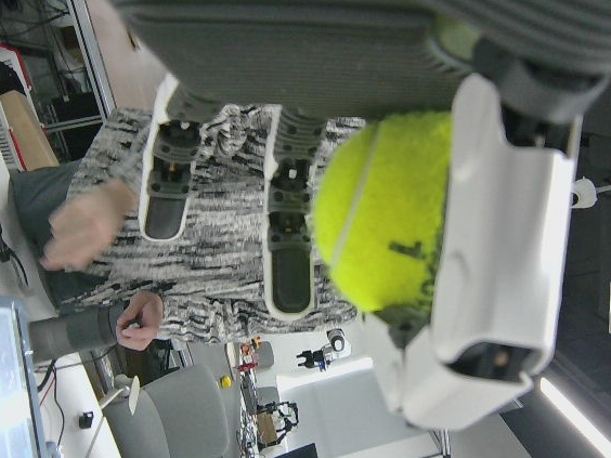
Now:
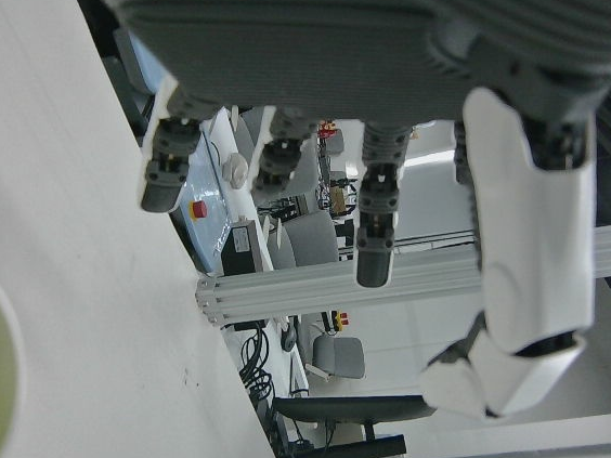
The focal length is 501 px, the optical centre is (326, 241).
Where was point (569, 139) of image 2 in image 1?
on the gripper
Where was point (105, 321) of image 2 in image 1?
out of view
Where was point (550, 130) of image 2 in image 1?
on the gripper
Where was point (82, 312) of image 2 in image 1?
out of view
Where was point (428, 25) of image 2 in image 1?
on the gripper
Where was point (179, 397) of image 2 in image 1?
out of view
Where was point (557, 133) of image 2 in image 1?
on the gripper
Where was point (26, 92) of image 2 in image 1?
out of view
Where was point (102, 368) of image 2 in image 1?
out of view
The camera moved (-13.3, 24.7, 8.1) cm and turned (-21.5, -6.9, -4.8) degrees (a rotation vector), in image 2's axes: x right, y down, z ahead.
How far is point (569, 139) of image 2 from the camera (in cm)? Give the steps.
Same point in image 1: it moves with the camera, so can't triangulate
Depth ≈ 7.3 cm
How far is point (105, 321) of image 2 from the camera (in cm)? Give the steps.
Same point in image 1: out of view, so can't triangulate
Depth ≈ 44.3 cm
